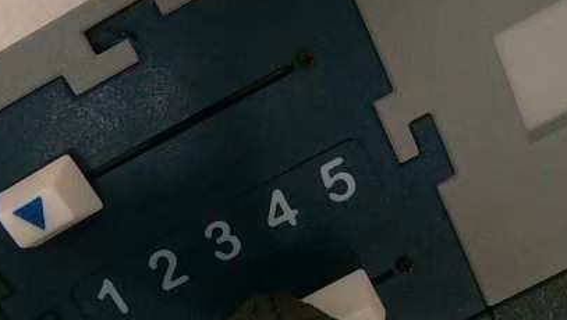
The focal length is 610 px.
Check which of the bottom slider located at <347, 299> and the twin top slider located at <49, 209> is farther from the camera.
the bottom slider

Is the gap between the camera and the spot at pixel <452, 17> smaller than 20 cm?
yes

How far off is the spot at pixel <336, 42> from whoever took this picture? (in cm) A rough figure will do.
13 cm

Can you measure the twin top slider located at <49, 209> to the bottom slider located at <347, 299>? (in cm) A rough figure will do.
7 cm

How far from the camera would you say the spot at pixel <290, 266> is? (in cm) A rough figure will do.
14 cm

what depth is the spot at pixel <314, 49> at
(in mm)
132 mm

